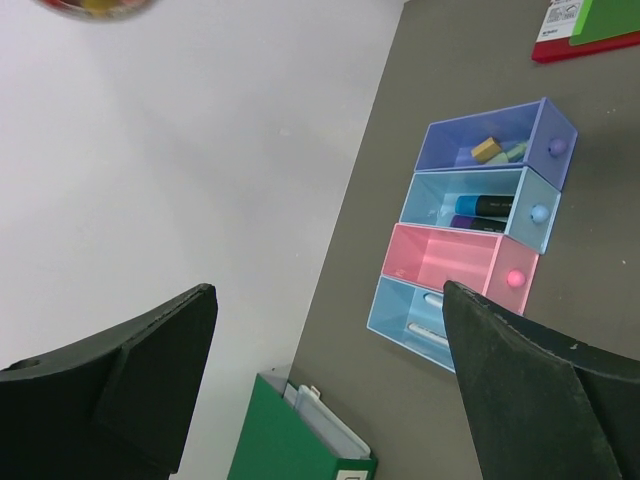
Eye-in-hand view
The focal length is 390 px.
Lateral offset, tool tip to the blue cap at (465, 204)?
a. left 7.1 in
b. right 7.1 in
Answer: b.
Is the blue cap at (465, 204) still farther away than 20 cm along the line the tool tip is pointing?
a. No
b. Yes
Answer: b.
